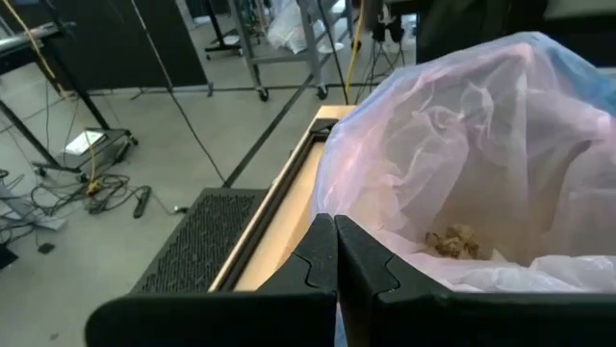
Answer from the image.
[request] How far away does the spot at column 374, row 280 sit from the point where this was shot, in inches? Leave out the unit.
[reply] 2.5
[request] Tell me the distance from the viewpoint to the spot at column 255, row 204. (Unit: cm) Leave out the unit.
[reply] 96.9
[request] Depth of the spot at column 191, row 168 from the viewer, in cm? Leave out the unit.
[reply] 240.0
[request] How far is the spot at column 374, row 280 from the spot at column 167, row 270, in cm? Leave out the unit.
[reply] 89.7
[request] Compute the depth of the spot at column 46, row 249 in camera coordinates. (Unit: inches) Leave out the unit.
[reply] 77.8
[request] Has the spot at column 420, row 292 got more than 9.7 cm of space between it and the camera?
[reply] no
